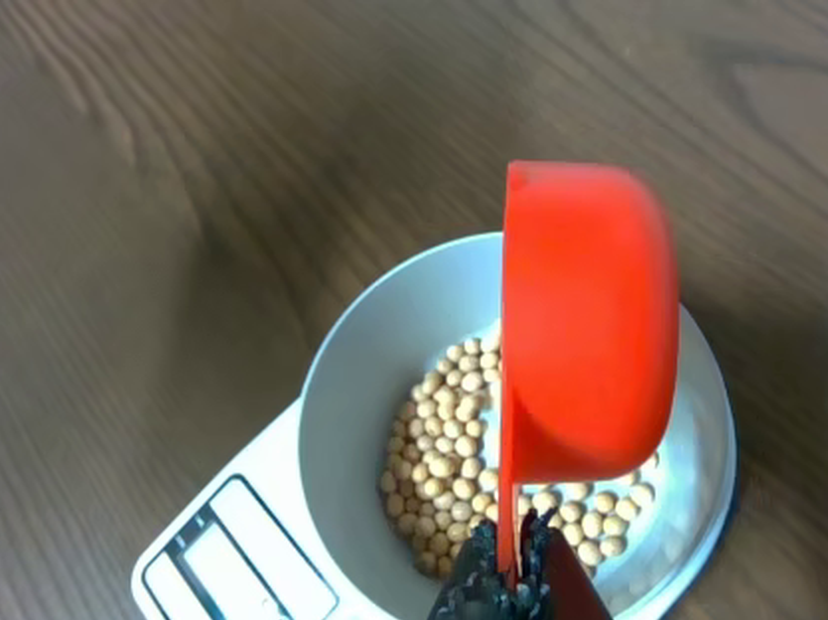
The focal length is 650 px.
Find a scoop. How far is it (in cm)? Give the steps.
Pixel: (588, 251)
Edge pixels: (502, 369), (675, 372)
Size in pixels = √((675 − 502)² + (372 − 369)²) = 173 px
Real size ≈ 2.8 cm
Depth = focal length × real size / size in pixels = 650 × 2.8 / 173 = 10.5 cm
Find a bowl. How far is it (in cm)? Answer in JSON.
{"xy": [429, 307], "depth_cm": 21.4}
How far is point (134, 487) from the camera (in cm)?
27.7
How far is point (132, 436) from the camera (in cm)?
28.7
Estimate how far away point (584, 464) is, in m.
0.104
